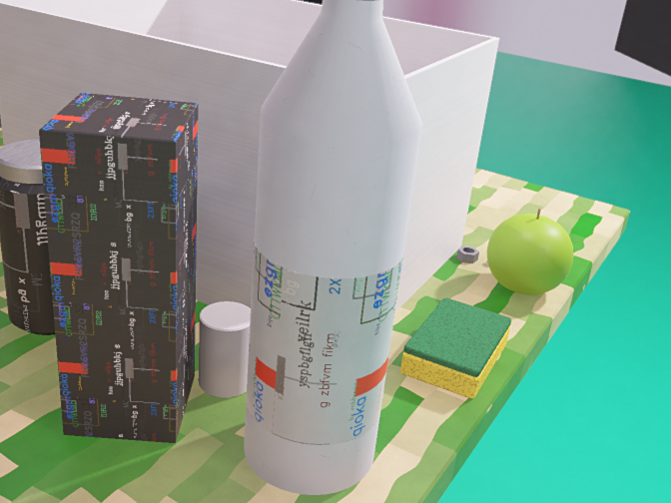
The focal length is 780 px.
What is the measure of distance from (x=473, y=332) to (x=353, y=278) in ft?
0.775

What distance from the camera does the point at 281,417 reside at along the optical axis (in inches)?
18.46

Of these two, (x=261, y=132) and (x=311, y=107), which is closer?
(x=311, y=107)

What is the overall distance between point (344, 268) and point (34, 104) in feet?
1.364

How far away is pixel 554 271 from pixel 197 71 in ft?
1.190

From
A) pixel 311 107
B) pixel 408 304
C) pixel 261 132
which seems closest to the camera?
pixel 311 107

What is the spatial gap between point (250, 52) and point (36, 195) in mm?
382

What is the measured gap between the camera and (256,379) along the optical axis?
1.560 feet

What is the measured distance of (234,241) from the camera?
2.108 feet

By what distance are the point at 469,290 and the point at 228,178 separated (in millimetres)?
267

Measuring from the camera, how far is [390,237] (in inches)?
16.74

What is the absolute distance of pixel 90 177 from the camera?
0.436 meters

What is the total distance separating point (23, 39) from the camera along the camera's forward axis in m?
0.677

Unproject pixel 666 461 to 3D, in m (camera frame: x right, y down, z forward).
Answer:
(0.664, 0.422, 1.571)

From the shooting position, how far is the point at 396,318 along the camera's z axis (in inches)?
27.20

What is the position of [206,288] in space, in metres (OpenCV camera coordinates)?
(-0.112, 0.032, 0.677)

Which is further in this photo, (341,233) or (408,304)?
(408,304)

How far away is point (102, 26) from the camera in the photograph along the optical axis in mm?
629

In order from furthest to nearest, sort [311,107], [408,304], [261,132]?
[408,304], [261,132], [311,107]

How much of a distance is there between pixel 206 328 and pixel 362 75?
0.777ft

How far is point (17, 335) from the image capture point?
61.5 cm

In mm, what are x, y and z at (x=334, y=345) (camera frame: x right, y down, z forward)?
(-1, 53, 441)
